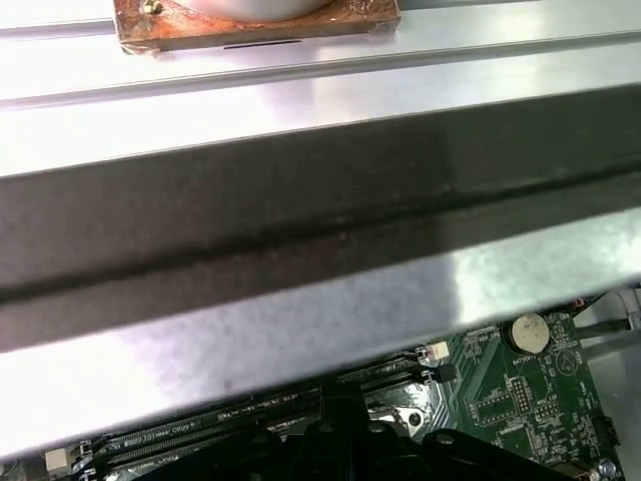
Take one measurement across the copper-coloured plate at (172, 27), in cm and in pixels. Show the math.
Physical size ≈ 15.3 cm
Edges: (117, 26), (396, 26)
Apparent size = 396 − 117 = 279 px
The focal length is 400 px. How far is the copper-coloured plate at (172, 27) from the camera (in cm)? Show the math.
Depth = focal length × physical size / apparent size = 400 × 15.3 / 279 = 21.9 cm
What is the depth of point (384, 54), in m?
0.232
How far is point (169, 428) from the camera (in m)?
0.159
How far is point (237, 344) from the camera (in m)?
0.029
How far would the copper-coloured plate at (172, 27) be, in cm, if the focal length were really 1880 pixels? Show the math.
Depth = focal length × physical size / apparent size = 1880 × 15.3 / 279 = 103.1 cm
